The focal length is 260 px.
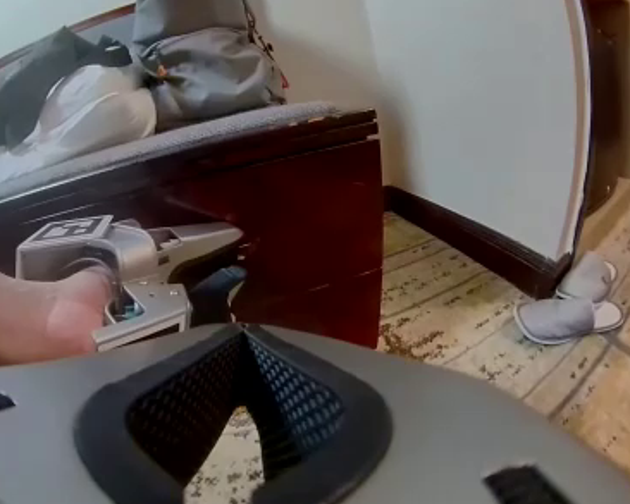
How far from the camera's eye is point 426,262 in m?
0.771

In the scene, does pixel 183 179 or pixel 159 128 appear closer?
pixel 183 179

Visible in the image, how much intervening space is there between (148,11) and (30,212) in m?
0.438

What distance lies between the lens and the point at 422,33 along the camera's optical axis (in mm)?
586

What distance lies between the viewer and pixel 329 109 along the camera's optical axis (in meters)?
0.262

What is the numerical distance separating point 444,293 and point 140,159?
0.693 metres

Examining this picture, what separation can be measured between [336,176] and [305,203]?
0.044 meters

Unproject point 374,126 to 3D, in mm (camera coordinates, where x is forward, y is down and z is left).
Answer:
(266, -131, -69)

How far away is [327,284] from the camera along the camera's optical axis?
338 millimetres

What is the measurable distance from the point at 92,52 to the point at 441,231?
1.055 m

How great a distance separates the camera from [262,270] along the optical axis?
0.296 m

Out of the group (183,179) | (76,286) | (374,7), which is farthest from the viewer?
(374,7)

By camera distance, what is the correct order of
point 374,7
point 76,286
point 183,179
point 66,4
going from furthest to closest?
point 374,7 > point 66,4 > point 183,179 > point 76,286

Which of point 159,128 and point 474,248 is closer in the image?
point 159,128

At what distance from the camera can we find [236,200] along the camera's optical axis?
0.248 metres

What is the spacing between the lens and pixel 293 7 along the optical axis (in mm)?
616

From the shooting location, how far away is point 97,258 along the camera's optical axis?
14.0cm

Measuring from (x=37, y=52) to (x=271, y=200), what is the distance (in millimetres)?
543

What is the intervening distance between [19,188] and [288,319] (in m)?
0.370

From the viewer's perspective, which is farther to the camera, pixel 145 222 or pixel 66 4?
pixel 66 4

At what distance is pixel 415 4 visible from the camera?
54.2 centimetres

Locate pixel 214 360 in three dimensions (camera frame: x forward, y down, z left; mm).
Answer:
(88, 40, 34)

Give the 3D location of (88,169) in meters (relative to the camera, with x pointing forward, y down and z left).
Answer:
(0.190, -0.076, 0.227)
